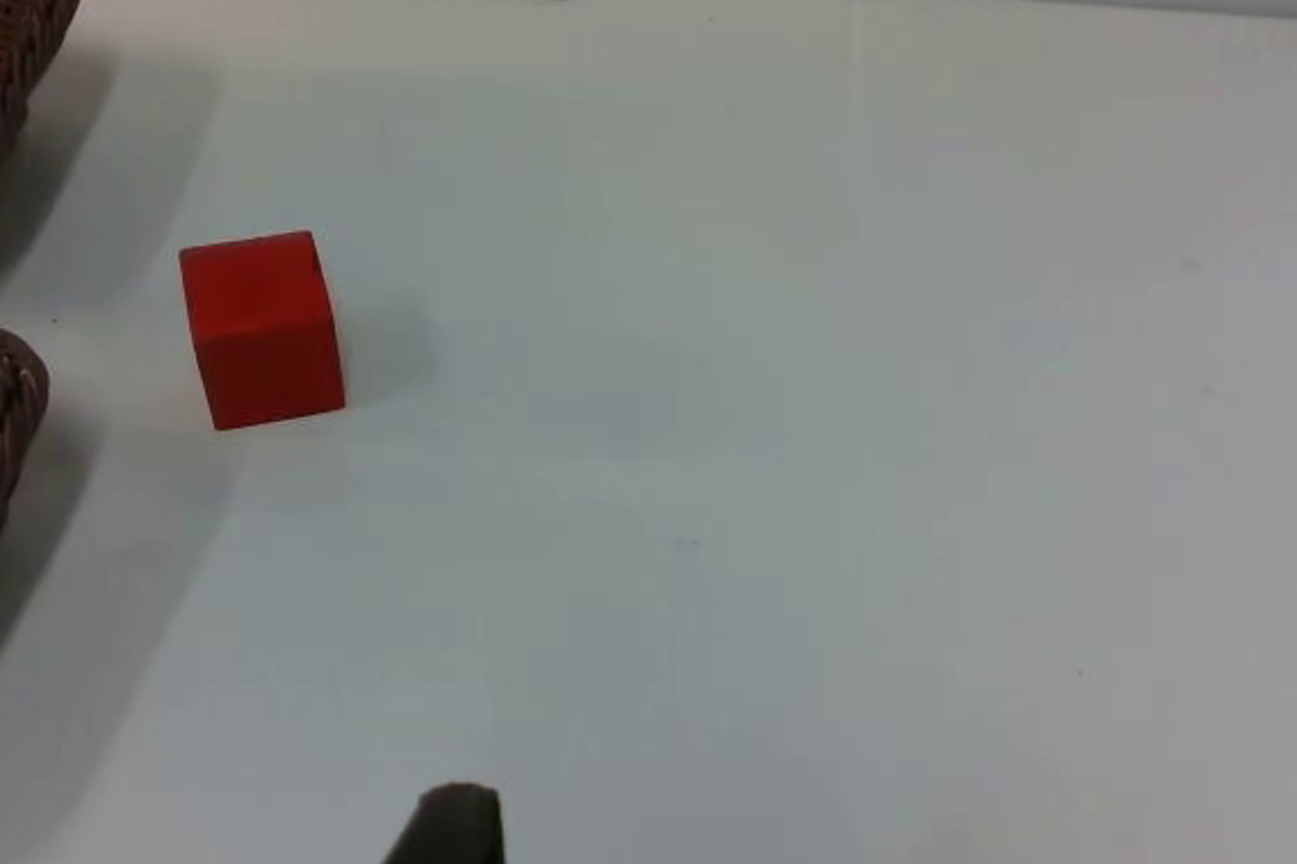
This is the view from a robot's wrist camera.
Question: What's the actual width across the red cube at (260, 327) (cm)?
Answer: 5 centimetres.

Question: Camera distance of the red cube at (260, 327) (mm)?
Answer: 487 millimetres.

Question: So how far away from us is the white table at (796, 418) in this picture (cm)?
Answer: 52 centimetres.

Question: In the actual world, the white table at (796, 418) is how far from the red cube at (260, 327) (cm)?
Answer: 20 centimetres.

